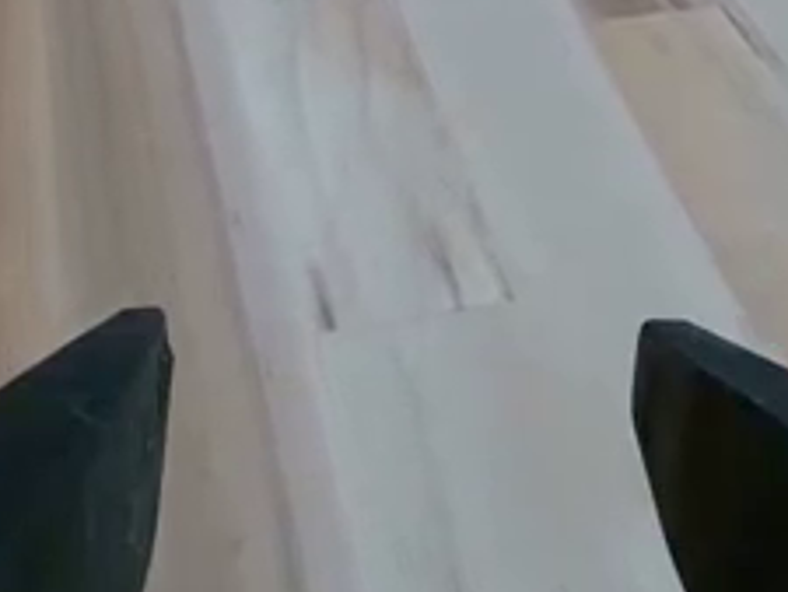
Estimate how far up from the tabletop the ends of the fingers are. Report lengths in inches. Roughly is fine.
About 4in.

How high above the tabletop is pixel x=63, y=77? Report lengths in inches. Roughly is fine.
About 0in.

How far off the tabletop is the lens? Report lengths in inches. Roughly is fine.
About 7in.

